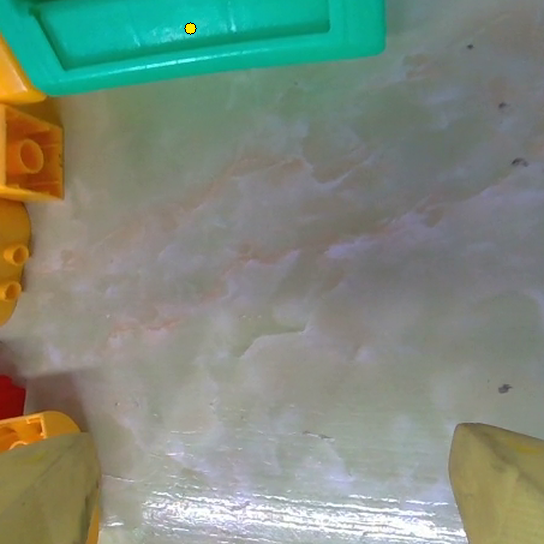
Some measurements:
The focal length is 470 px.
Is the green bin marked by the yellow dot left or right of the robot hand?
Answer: left
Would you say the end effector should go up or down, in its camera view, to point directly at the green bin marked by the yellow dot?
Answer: up
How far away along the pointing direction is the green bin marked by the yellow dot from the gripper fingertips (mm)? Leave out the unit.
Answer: 89
